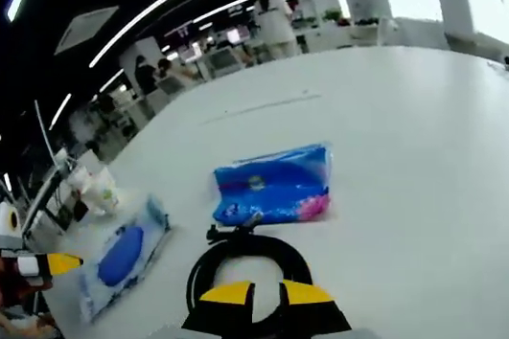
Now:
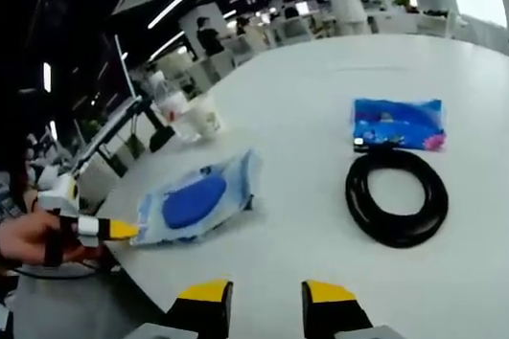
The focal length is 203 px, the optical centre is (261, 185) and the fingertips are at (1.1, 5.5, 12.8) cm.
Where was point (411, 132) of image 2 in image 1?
[284, 199]
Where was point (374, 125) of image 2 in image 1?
[239, 197]
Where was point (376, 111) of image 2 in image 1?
[242, 178]
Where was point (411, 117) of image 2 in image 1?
[288, 177]
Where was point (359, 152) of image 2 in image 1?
[212, 241]
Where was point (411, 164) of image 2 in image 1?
[270, 251]
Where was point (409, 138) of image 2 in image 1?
[280, 209]
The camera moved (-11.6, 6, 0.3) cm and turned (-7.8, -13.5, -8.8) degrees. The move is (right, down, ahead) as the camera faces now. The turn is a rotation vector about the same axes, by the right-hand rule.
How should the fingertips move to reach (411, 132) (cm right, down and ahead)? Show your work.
In image 1: (284, 199)
Lens distortion: too large to triangulate
Depth by eye ~ 19.8 cm
Right of the camera ~ 18.8 cm
Down from the camera ~ -6.6 cm
From the fingertips = (right, down, depth) - fingertips = (18.8, -6.6, 19.8) - (1.1, 5.5, 12.8) = (17.7, -12.1, 7.0) cm
Between the fingers? no
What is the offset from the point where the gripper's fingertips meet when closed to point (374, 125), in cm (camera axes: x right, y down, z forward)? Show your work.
In image 1: (239, 197)
Lens distortion: too large to triangulate
Depth by eye ~ 22.7 cm
Right of the camera ~ 14.6 cm
Down from the camera ~ -7.7 cm
From the fingertips = (right, down, depth) - fingertips = (14.6, -7.7, 22.7) - (1.1, 5.5, 12.8) = (13.5, -13.2, 9.9) cm
Between the fingers? no
